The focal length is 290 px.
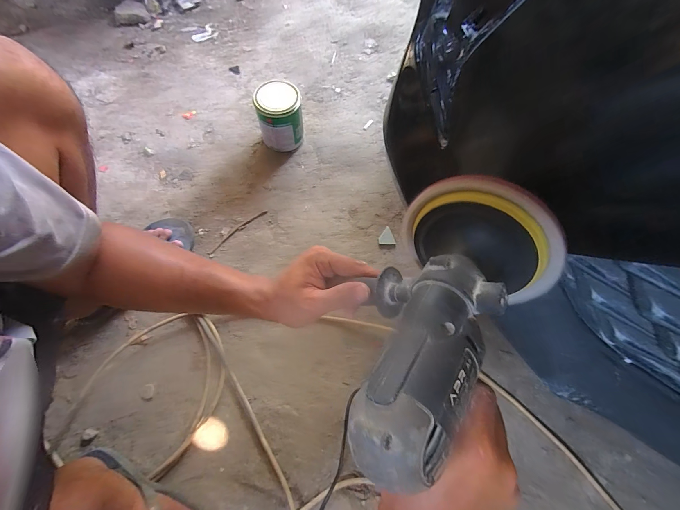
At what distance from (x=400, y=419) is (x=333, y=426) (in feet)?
1.433

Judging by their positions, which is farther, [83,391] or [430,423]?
[83,391]

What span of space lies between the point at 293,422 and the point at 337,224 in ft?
1.382

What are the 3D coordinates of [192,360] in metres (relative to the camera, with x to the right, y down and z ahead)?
(-0.296, 0.210, 0.585)

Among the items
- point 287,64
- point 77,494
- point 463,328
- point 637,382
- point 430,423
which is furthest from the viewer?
point 287,64

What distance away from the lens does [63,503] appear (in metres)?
0.391

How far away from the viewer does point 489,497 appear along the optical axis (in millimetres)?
194

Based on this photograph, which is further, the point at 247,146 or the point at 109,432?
the point at 247,146

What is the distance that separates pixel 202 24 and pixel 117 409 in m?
1.106

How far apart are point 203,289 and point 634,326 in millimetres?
448

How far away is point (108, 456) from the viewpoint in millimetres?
508

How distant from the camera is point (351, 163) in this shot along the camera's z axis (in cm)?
75.0

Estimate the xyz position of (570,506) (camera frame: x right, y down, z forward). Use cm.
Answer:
(42.2, 45.9, 53.6)

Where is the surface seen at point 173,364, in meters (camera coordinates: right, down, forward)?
(-0.332, 0.218, 0.582)

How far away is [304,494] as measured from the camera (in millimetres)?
508

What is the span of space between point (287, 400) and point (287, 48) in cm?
95.8

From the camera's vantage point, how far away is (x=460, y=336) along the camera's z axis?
206 millimetres

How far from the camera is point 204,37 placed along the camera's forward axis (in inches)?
36.07

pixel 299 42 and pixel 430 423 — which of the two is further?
pixel 299 42

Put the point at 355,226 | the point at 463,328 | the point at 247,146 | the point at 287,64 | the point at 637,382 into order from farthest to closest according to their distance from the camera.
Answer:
the point at 287,64 → the point at 247,146 → the point at 355,226 → the point at 637,382 → the point at 463,328

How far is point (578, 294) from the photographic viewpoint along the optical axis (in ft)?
1.035

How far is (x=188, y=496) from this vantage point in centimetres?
49.5

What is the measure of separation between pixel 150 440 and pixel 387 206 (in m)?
0.665
